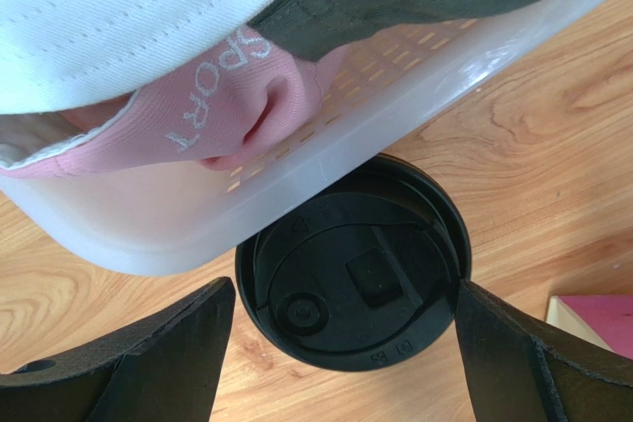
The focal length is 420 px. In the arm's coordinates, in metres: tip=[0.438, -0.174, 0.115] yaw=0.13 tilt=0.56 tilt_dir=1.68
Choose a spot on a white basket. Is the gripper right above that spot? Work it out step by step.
White basket: pixel (218, 208)
Where the gripper would land: (343, 289)
Error right in the picture ≈ -0.042 m
Error up in the picture ≈ 0.030 m
Picture right, in the arm's axes = (cos(yaw), sin(yaw)) = (cos(0.13), sin(0.13)) = (0.992, 0.130)
Picture up, in the arm's axes = (-sin(yaw), cos(yaw)) = (-0.130, 0.992)
Move = error right · picture right + error up · picture up = -0.042 · (0.992, 0.130) + 0.030 · (-0.130, 0.992) = (-0.046, 0.024) m
Goal = tip + move = (0.438, -0.174) + (-0.046, 0.024) = (0.392, -0.150) m
Distance to move = √((-0.046)² + 0.024²) = 0.052 m
Lined up (within 0.02 m)? 0.052 ≥ 0.02, so no
